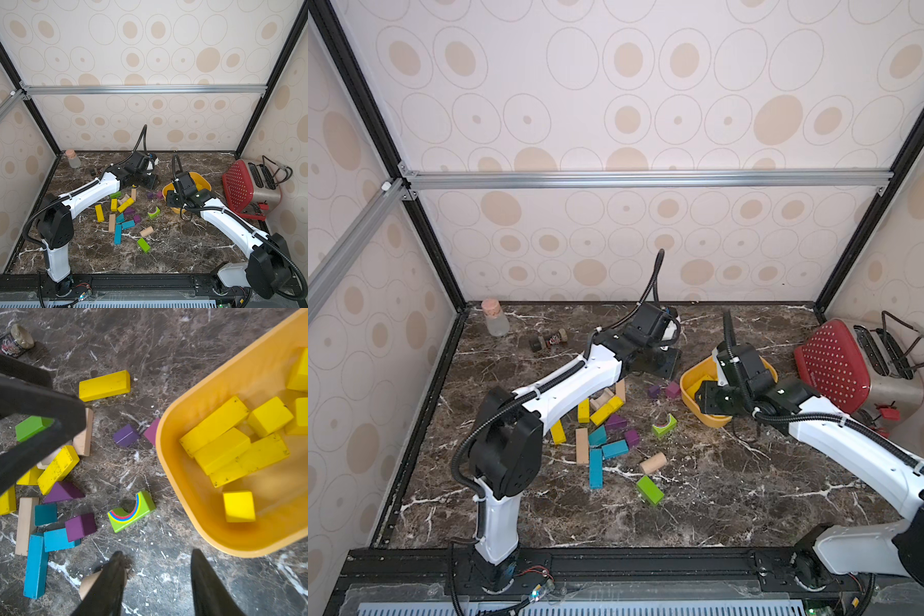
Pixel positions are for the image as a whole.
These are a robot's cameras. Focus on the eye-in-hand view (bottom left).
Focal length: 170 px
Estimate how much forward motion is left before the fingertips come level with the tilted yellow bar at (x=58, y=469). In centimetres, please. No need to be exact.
18 centimetres

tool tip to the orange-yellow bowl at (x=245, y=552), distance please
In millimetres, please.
101 millimetres

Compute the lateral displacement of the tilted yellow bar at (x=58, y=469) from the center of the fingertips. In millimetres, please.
Left 162 millimetres

